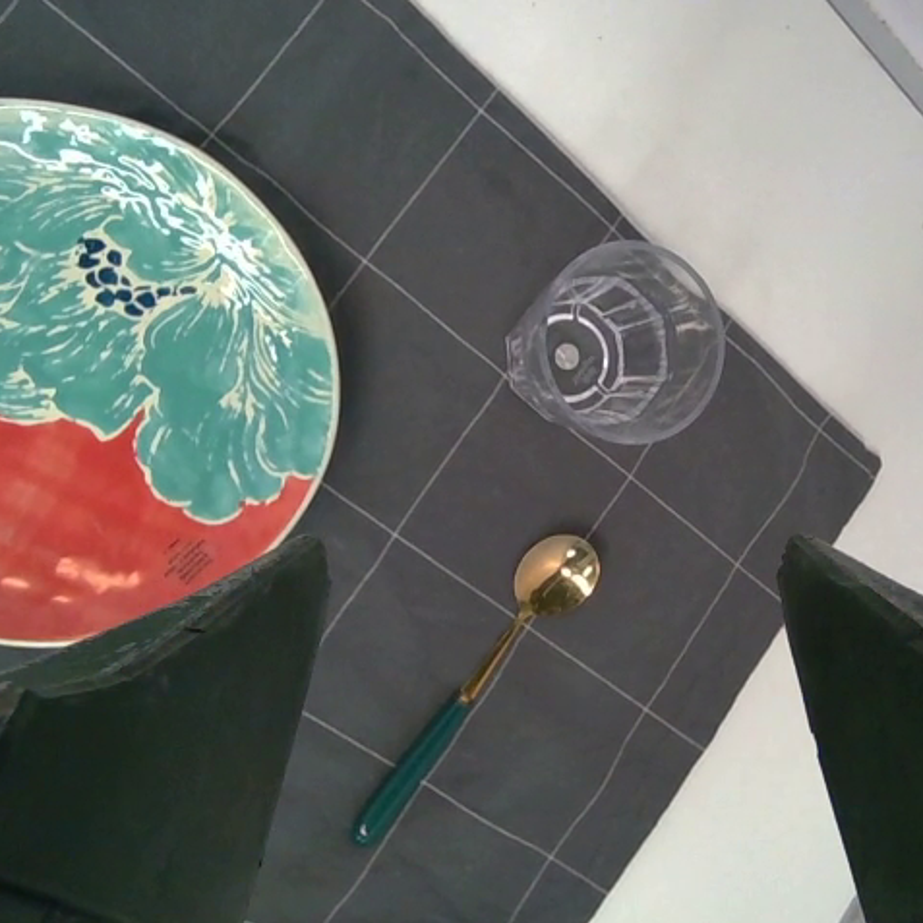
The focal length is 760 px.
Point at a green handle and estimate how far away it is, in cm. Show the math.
Position in the image: (389, 798)
Opposite edges: (358, 842), (462, 698)
Size in the image = √((462 − 358)² + (842 − 698)²) = 178 px
Actual size ≈ 8.5 cm
Distance from the camera = focal length × actual size ÷ size in the image = 760 × 8.5 ÷ 178 = 36.3 cm
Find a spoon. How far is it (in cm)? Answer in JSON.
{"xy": [558, 571], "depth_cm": 37.6}
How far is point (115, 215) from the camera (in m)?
0.31
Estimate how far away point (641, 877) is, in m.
0.43
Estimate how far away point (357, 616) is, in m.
0.37
